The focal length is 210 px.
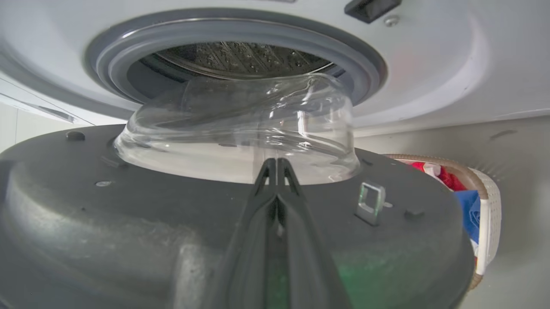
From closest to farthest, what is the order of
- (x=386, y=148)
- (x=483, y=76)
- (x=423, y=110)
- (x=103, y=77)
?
(x=483, y=76), (x=103, y=77), (x=423, y=110), (x=386, y=148)

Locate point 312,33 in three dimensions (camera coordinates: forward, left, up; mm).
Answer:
(151, -28, 85)

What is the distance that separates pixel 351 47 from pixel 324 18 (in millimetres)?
46

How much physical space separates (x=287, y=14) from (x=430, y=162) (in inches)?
15.95

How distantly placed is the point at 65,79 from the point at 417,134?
640mm

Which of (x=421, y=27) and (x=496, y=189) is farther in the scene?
(x=496, y=189)

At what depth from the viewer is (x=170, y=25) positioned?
13.9 cm

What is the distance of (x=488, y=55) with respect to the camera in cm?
14.4

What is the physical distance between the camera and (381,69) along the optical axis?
20.5 centimetres

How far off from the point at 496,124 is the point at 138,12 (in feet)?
1.974

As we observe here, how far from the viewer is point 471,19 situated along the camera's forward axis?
11.3cm

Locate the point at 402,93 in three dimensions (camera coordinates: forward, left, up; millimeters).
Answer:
(265, -165, 75)

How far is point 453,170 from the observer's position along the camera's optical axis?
1.182 ft

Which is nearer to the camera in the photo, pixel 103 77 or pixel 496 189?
pixel 103 77

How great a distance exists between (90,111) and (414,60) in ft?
1.436

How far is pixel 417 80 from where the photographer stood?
22.6 cm

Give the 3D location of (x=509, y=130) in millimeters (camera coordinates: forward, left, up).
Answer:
(390, -463, 42)

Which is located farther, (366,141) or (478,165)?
(366,141)

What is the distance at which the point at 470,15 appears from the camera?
0.356 feet

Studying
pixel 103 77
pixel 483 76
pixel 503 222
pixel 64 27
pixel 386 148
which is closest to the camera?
pixel 64 27

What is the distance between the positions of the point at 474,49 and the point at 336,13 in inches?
4.12

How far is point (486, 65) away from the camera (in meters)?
0.159

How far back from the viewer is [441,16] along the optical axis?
118 mm
